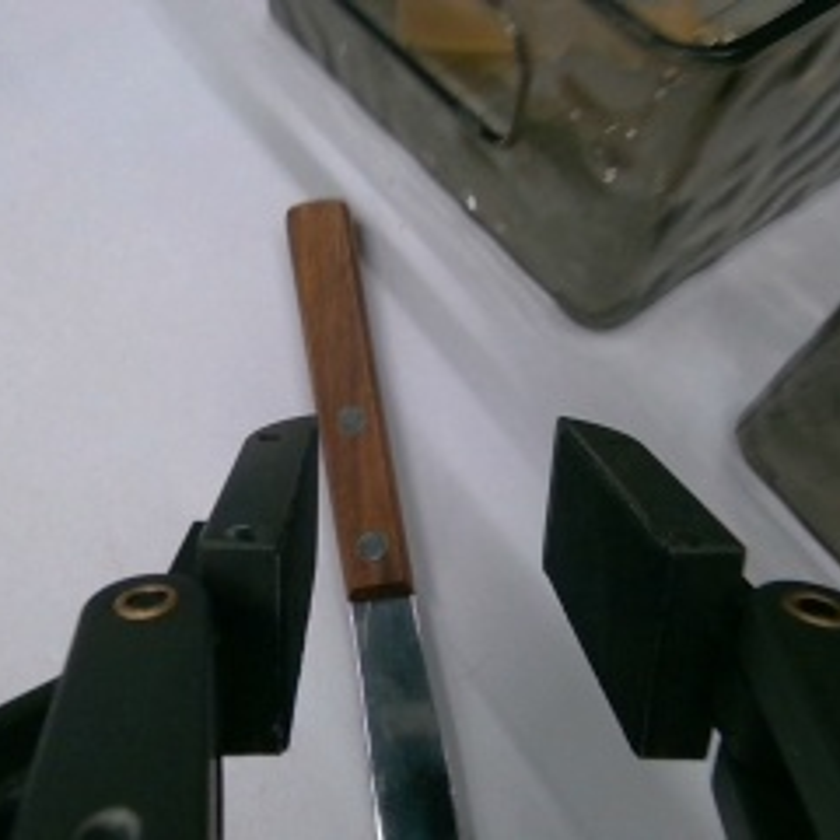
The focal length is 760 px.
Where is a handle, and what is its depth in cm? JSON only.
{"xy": [320, 232], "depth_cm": 18.2}
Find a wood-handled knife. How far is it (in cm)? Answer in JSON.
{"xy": [407, 778], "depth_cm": 13.5}
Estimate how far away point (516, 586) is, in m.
0.152
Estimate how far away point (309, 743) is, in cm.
14.4
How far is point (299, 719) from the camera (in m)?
0.146
